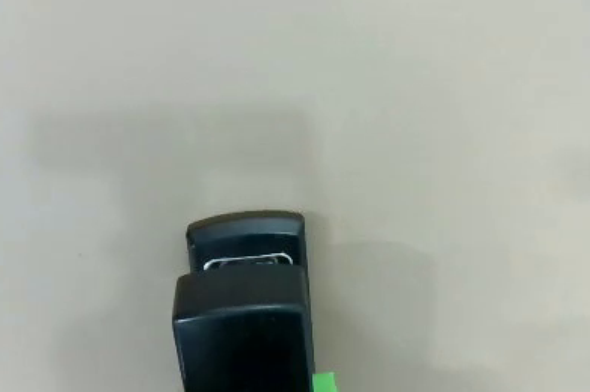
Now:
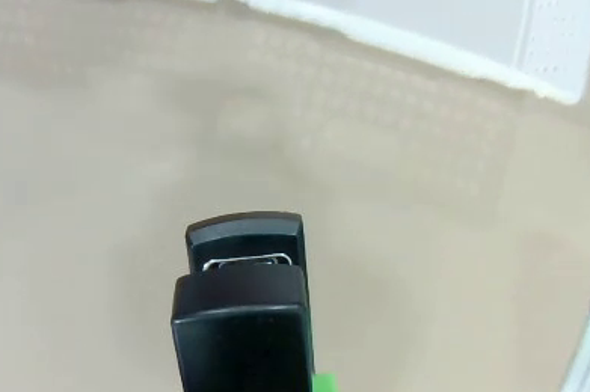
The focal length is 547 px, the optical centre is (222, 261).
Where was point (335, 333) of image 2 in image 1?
out of view
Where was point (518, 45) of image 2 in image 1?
out of view
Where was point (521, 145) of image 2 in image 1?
out of view
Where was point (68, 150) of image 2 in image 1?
out of view
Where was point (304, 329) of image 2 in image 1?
on the gripper
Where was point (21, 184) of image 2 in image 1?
out of view
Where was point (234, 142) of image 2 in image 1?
out of view
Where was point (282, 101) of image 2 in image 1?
out of view
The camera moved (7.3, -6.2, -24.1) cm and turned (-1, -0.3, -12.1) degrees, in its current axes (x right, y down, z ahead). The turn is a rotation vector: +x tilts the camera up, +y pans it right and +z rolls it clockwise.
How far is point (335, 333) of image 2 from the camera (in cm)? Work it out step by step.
In image 1: out of view, so can't triangulate
Depth ≈ 38.9 cm
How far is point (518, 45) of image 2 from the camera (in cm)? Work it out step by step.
In image 1: out of view, so can't triangulate
Depth ≈ 32.3 cm
